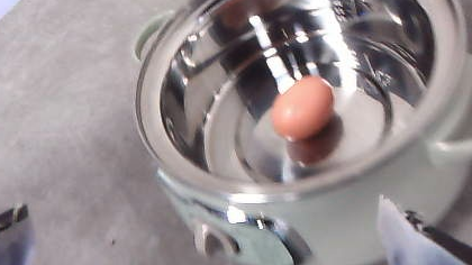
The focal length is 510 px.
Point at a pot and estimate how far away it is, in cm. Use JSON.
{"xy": [355, 15], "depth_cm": 42.1}
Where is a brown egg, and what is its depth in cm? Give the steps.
Position in the image: (303, 110)
Edge pixels: (276, 131), (330, 88)
Size in the image = √((330 − 276)² + (131 − 88)²) = 69 px
Physical size ≈ 5.4 cm
Depth = focal length × physical size ÷ size in the image = 510 × 5.4 ÷ 69 = 39.9 cm
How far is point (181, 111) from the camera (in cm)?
41.9
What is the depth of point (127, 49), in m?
0.662
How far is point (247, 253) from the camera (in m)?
0.350
